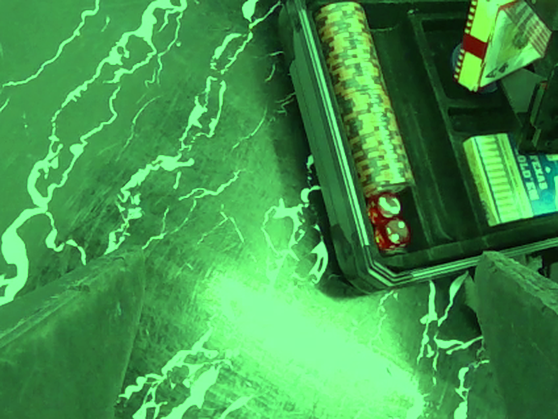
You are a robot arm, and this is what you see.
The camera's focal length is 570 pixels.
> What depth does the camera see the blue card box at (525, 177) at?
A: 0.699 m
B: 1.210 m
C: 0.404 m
C
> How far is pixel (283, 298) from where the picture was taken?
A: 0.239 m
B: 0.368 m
B
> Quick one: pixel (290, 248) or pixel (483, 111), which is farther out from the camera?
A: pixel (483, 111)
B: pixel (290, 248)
A
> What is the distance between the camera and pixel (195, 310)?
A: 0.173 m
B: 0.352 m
B
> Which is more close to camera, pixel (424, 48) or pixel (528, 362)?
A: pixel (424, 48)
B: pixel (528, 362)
B
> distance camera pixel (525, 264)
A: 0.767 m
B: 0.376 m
B
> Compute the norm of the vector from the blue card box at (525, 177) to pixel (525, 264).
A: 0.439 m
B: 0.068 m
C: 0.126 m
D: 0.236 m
B
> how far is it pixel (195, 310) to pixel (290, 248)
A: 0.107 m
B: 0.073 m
B
